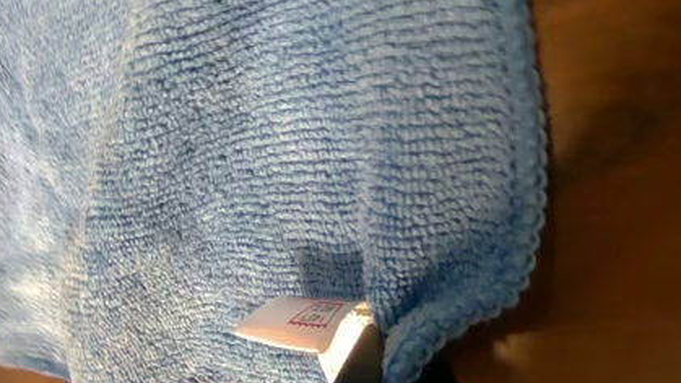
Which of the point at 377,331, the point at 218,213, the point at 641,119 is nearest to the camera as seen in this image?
the point at 641,119

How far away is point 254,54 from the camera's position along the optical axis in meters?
0.091

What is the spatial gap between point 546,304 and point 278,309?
53mm

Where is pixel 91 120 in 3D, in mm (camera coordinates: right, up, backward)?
(-57, 16, -127)

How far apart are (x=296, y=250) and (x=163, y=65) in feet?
0.143

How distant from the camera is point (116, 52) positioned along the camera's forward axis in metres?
0.115

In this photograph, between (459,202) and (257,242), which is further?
(257,242)

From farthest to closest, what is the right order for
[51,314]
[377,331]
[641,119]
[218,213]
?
[51,314]
[218,213]
[377,331]
[641,119]

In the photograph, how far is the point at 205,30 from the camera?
3.74 inches

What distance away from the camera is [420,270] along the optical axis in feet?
0.265

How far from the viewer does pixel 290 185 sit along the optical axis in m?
0.096

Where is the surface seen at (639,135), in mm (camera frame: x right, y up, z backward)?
(36, 7, -60)

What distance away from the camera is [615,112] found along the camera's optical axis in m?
0.061

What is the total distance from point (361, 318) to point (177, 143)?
0.168 feet

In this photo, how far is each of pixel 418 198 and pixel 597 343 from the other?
3.3 centimetres

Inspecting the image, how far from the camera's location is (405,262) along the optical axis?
0.269 feet

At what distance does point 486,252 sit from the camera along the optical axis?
74 millimetres

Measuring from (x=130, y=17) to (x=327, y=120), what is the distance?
50mm

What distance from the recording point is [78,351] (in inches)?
6.35

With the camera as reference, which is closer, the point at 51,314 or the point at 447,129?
the point at 447,129

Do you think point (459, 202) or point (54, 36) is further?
point (54, 36)

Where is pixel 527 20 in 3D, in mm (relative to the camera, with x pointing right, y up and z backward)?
(23, 21, -63)
